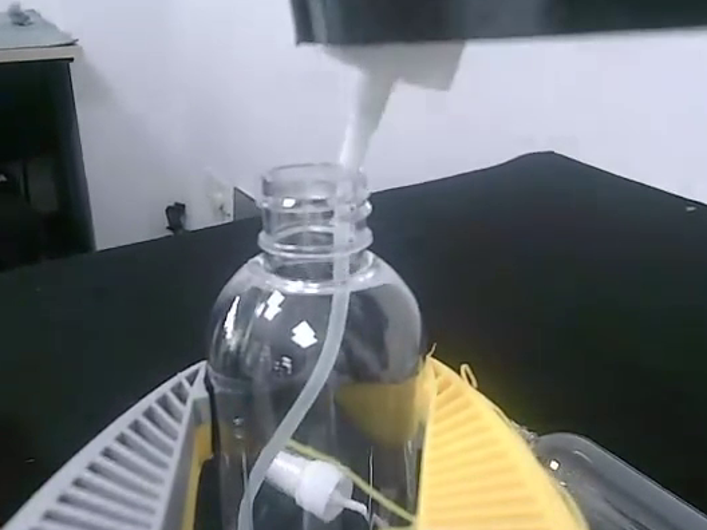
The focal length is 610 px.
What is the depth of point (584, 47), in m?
0.736
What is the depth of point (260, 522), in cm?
12.0
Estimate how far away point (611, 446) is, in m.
0.330
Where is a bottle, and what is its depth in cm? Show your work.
Location: (340, 485)
Edge pixels: (208, 385), (417, 385)
Apparent size = 417 - 208 = 209 px
Real size ≈ 4.1 cm
Distance = focal length · real size / apparent size = 610 · 4.1 / 209 = 12.0 cm
